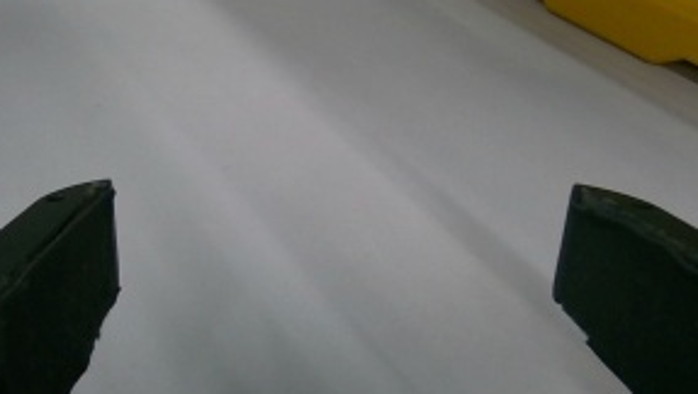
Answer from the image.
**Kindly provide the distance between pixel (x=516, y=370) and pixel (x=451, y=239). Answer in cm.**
about 4.1 cm

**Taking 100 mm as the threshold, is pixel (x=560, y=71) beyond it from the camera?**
yes

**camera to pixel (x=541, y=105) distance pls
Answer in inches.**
about 8.1 in

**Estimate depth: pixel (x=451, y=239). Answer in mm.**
about 168 mm

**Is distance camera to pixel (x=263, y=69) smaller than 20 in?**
yes

